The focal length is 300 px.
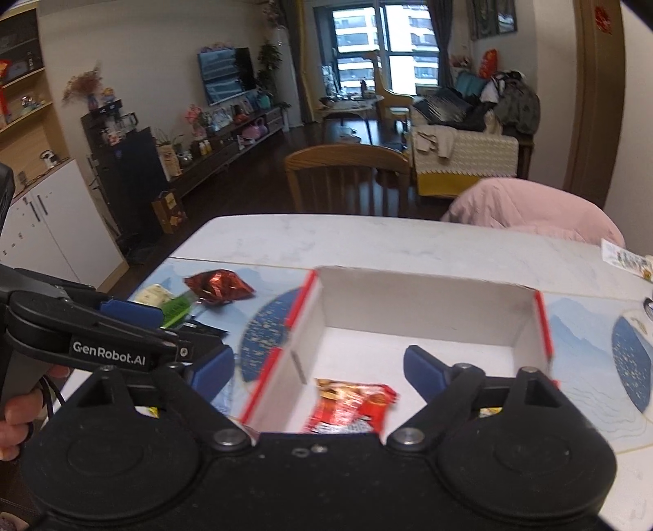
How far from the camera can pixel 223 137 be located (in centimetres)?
301.8

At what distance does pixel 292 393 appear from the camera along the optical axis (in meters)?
0.33

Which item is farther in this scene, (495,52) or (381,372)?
(495,52)

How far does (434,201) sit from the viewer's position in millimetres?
1959

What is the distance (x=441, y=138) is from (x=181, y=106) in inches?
103.03

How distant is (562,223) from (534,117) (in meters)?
1.38

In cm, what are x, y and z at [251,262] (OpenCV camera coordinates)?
(-13.4, -3.1, 58.1)

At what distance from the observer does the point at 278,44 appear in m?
3.53

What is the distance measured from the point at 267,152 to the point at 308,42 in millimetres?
2112

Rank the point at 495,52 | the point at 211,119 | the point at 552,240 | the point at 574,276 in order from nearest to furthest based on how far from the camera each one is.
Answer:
the point at 574,276
the point at 552,240
the point at 495,52
the point at 211,119

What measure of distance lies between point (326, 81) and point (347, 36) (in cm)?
87.1

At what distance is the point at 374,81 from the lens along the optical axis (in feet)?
12.30

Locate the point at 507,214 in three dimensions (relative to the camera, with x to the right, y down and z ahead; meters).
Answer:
(0.477, -0.164, 0.663)

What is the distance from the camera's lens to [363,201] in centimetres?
232.8

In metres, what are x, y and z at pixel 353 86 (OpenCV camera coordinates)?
(0.512, -2.983, 4.049)

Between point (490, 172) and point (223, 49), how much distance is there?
11.353 ft

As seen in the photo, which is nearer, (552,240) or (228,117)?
(552,240)

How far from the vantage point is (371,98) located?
3.42 m

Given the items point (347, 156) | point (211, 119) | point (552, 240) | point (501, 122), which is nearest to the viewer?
point (552, 240)

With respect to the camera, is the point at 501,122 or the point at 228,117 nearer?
the point at 501,122

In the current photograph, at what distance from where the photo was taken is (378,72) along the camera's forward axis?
3661mm

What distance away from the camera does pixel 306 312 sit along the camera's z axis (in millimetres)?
340

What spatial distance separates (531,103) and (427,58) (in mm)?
3129
